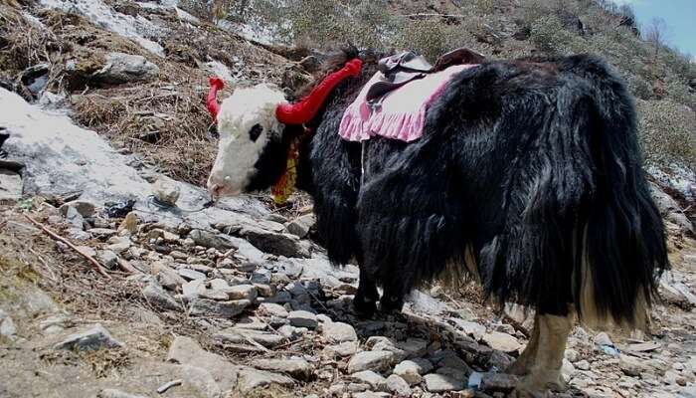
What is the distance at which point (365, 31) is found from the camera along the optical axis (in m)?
10.7

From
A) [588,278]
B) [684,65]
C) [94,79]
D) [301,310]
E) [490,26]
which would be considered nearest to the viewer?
[588,278]

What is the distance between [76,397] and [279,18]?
358 inches

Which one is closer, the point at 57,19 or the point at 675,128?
the point at 57,19

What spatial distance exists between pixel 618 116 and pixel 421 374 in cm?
120

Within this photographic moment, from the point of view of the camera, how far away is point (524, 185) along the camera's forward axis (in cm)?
218

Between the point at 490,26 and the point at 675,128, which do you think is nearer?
the point at 675,128

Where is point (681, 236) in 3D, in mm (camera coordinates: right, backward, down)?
(3717, -7027, 415)

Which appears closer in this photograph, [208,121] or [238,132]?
[238,132]

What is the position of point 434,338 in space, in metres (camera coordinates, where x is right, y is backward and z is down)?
(0.40, -2.90, 0.64)

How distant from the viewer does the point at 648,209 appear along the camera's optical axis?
220 cm

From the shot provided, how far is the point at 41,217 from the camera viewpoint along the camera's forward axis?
298cm

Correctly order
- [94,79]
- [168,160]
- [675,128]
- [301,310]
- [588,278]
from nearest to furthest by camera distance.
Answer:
[588,278] < [301,310] < [168,160] < [94,79] < [675,128]

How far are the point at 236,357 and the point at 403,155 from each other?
3.25 ft

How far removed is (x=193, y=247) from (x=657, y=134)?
8357 millimetres

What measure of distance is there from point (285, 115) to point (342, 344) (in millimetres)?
1147

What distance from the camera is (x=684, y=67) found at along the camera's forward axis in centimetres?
1927

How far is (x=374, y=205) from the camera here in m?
2.59

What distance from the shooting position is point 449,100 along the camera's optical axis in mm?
2430

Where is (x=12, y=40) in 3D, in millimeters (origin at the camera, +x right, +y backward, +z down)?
(-2665, -5008, -1259)

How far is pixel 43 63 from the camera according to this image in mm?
4941

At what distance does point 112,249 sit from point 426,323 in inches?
60.3

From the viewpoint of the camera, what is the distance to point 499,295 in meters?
2.27
